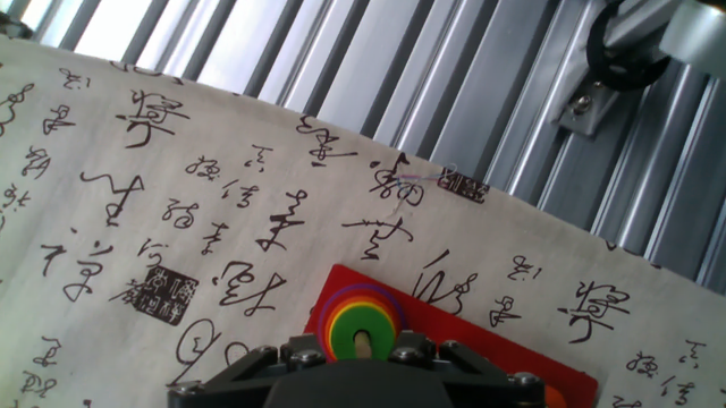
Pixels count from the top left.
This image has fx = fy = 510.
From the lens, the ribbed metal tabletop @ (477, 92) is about 34.4 cm away.
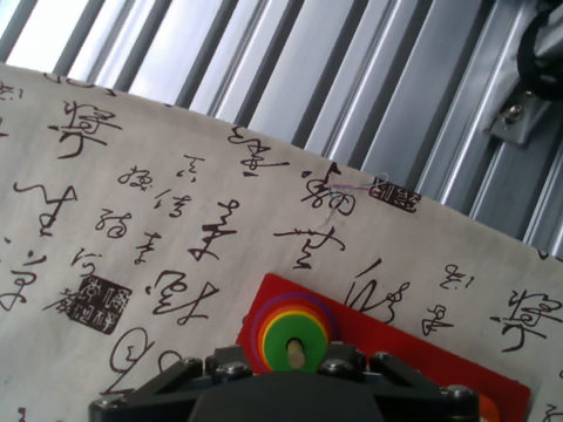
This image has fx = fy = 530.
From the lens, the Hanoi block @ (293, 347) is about 27.9 cm away.
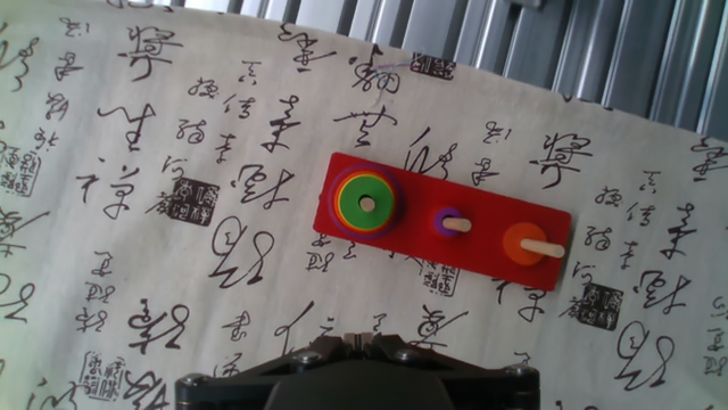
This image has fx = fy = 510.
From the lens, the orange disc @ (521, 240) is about 36.2 cm away.
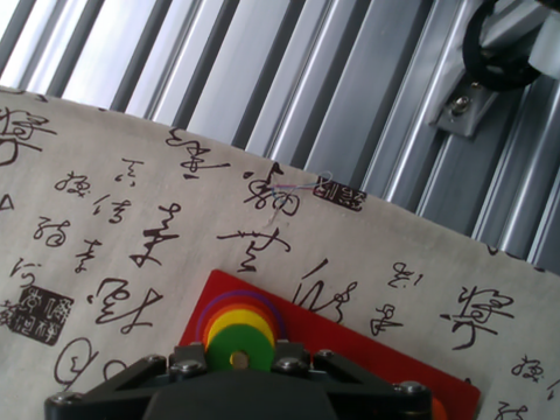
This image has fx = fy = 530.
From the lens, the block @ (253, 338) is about 26.9 cm away.
